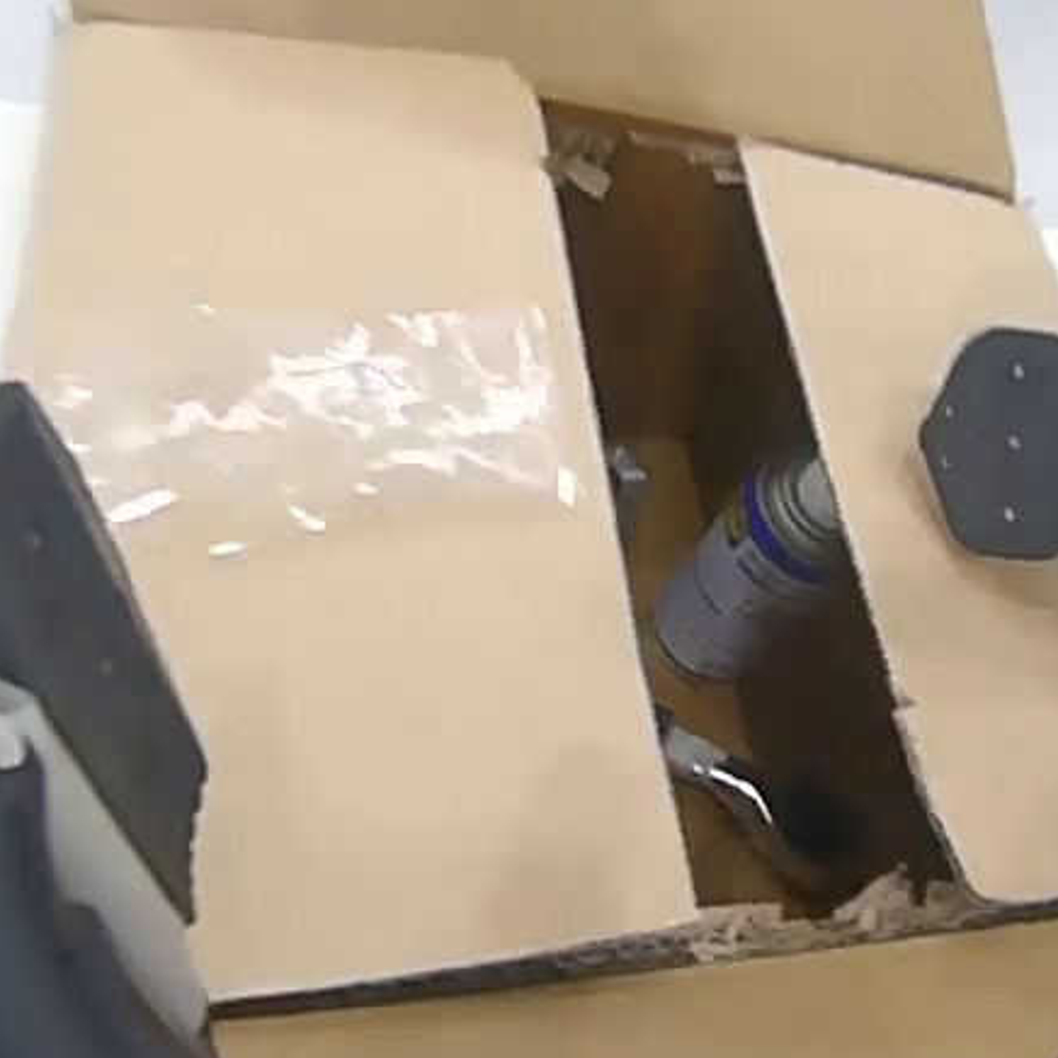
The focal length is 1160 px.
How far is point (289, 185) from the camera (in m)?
0.28
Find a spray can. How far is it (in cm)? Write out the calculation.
Location: (753, 564)
Edge pixels: (712, 522), (792, 610)
Size in pixels = √((792 - 712)² + (610 - 522)²) = 119 px
Real size ≈ 3.8 cm
Depth = focal length · real size / size in pixels = 1160 · 3.8 / 119 = 37.0 cm
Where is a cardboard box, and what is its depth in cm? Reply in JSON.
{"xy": [306, 309], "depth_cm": 26.1}
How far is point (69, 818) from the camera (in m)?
0.08
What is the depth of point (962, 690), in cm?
26.0
